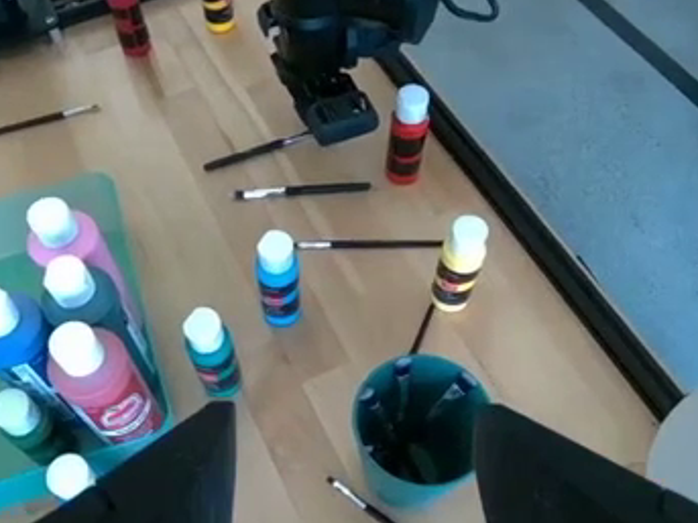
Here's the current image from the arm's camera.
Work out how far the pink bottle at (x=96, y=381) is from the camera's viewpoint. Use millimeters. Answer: Roughly 398mm from the viewpoint.
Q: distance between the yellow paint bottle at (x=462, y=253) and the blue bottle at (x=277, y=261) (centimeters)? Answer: Roughly 14.1cm.
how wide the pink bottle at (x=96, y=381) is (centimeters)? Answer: That'd be about 4.3cm.
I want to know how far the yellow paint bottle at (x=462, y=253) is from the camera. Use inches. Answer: That's 19.8in.
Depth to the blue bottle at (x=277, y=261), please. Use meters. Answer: The depth is 0.494m.
